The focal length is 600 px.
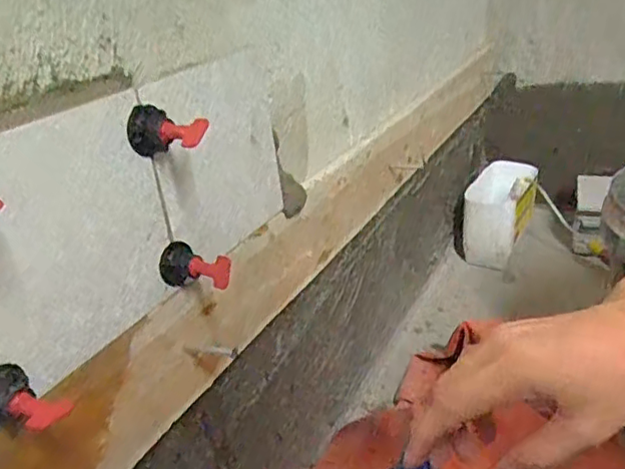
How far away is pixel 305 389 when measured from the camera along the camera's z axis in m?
0.715

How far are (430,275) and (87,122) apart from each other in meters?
0.914

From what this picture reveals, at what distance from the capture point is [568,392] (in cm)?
32.6

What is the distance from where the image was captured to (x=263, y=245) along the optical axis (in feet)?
1.797

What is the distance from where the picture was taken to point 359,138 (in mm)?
759

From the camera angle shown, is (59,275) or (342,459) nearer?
(59,275)

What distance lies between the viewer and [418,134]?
90.6 centimetres

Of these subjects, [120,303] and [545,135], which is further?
[545,135]

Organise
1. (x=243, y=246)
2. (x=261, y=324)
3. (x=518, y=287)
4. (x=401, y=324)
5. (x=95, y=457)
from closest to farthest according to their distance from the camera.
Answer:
1. (x=95, y=457)
2. (x=243, y=246)
3. (x=261, y=324)
4. (x=401, y=324)
5. (x=518, y=287)

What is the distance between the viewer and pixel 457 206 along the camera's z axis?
122.9 cm

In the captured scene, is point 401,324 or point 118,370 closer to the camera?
point 118,370

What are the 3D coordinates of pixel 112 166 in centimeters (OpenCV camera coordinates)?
(-12.8, -4.3, 38.3)

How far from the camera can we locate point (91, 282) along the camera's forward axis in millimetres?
376

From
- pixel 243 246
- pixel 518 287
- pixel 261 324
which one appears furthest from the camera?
pixel 518 287

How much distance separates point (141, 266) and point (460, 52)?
956 millimetres

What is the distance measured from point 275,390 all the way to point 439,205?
25.58 inches

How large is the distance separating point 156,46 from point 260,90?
12.8cm

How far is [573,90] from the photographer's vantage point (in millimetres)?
1359

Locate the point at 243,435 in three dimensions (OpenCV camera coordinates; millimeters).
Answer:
(-70, 204, 609)

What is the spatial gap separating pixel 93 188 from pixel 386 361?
659 millimetres

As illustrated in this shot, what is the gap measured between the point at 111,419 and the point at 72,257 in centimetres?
12.1

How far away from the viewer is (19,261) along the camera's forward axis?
1.077ft

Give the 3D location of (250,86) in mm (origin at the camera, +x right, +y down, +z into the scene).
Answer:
(-53, -127, 516)
